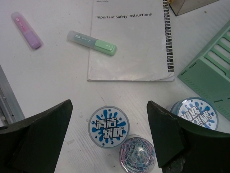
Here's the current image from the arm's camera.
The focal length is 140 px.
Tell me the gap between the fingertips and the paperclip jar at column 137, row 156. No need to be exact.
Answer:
12 cm
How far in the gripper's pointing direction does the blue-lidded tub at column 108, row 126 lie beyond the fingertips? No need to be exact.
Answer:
1 cm
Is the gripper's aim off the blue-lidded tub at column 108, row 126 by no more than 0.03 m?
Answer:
Nope
